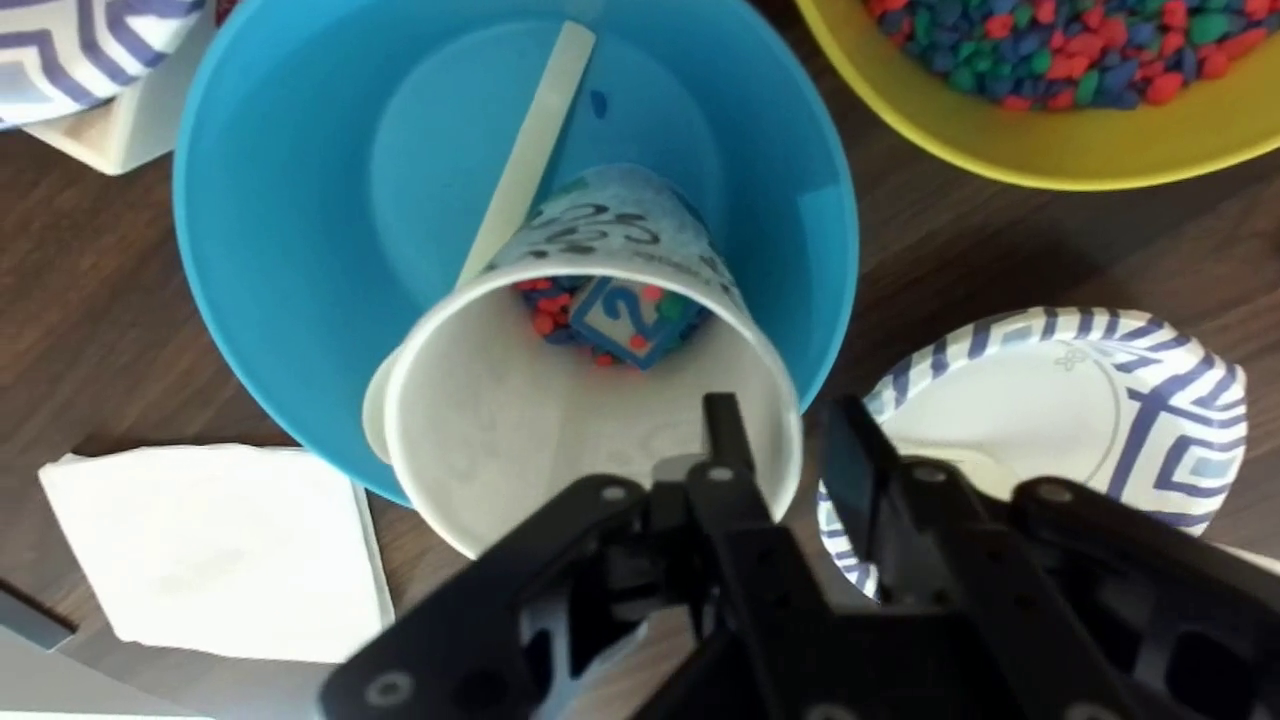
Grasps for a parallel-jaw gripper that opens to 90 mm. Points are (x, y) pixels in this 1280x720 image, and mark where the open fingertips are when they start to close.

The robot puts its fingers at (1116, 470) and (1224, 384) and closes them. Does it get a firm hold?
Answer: No

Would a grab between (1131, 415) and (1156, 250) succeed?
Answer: No

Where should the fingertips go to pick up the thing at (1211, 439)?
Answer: [[1070, 370], [1165, 273]]

